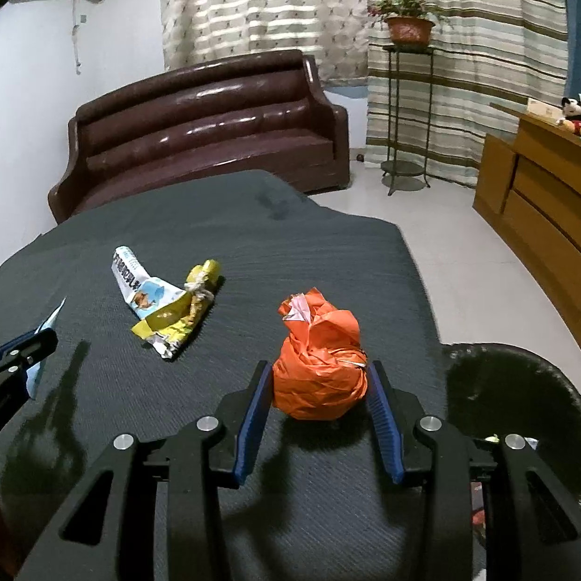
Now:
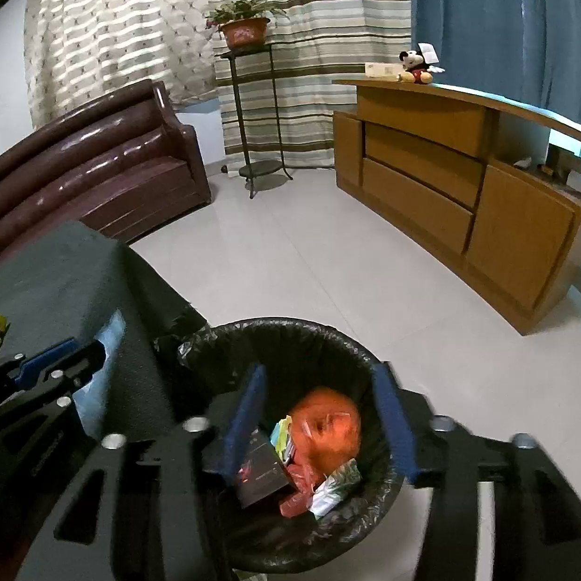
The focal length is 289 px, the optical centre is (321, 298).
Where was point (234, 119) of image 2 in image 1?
[381, 111]
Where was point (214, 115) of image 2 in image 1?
[360, 102]
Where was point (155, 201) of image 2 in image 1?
[293, 171]
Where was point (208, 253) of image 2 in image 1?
hidden
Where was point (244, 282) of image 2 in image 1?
hidden
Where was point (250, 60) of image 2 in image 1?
[411, 59]
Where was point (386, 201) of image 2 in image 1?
[522, 238]
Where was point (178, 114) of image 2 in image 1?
[325, 92]
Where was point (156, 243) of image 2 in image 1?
hidden
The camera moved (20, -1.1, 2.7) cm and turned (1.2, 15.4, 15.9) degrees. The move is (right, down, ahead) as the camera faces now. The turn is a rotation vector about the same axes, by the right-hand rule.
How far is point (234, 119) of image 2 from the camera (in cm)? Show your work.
Match in image 1: (381, 111)
Lens distortion: too large to triangulate
Depth by eye: about 162.9 cm
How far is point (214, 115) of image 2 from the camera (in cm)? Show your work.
Match in image 1: (360, 102)
Lens distortion: too large to triangulate
Depth by eye: about 166.9 cm
